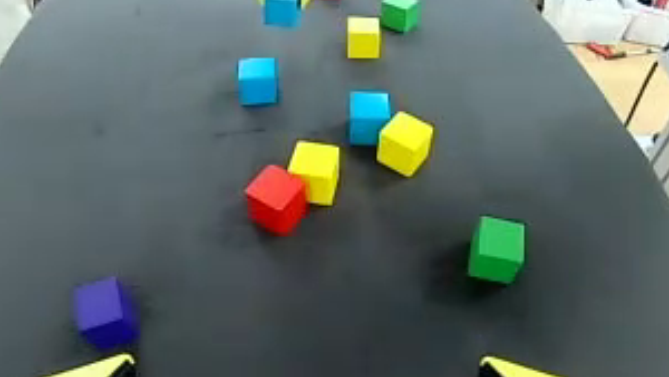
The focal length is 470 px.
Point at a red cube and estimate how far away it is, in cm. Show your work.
Location: (275, 195)
Opposite edges: (257, 221), (299, 178)
Size in pixels = √((299 - 257)² + (221 - 178)²) = 60 px
Actual size ≈ 4.0 cm
Distance from the camera = focal length × actual size / size in pixels = 470 × 4.0 / 60 = 31.3 cm
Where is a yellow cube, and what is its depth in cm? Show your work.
Location: (404, 143)
Opposite edges: (392, 168), (417, 118)
Size in pixels = √((417 - 392)² + (168 - 118)²) = 56 px
Actual size ≈ 4.2 cm
Distance from the camera = focal length × actual size / size in pixels = 470 × 4.2 / 56 = 35.2 cm
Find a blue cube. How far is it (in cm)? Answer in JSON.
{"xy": [369, 105], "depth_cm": 35.6}
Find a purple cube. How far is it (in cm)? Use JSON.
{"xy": [108, 322], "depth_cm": 25.1}
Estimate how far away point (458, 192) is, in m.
0.34
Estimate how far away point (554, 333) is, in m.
0.26
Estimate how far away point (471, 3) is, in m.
0.52
